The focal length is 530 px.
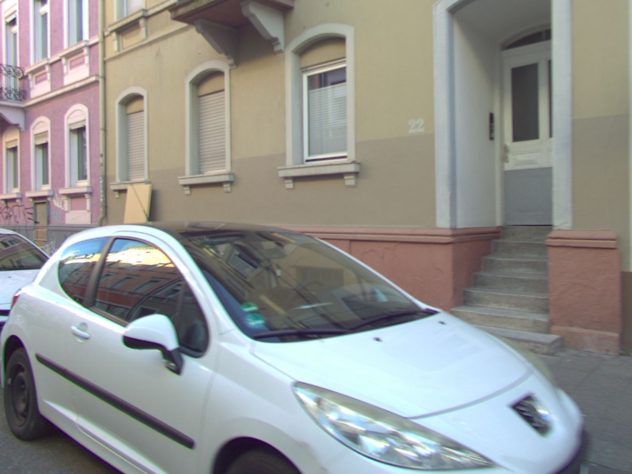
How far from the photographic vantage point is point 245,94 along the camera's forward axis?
829 cm

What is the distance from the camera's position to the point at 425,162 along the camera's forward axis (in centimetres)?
620

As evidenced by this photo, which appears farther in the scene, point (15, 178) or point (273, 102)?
point (15, 178)

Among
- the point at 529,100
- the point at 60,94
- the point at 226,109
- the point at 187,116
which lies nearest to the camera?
the point at 529,100

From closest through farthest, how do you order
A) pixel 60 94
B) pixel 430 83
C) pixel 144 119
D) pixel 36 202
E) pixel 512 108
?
1. pixel 430 83
2. pixel 512 108
3. pixel 144 119
4. pixel 60 94
5. pixel 36 202

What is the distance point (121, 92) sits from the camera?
36.1 feet

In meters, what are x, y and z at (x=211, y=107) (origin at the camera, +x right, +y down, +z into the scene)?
(-1.82, -2.19, 9.18)

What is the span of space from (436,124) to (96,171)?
8.46 metres

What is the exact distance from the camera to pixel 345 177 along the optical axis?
705 cm

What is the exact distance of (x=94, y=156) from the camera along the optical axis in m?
11.9

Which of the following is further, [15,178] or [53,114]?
[15,178]

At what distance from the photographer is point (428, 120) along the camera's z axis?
6117 millimetres

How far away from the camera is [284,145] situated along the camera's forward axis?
774 centimetres

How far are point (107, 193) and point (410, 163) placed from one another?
25.1 feet

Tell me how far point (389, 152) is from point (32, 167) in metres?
11.5

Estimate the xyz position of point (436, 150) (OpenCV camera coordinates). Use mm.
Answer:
(1383, -964, 6026)

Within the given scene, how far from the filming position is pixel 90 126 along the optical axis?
39.1 ft

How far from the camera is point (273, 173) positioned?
7.93 m

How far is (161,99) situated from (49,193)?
5.26m

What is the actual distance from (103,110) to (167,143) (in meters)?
2.59

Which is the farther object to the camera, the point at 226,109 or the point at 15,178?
the point at 15,178

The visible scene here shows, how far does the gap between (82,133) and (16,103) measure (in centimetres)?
278

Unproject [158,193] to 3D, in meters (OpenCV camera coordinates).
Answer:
(-2.97, -0.81, 10.12)
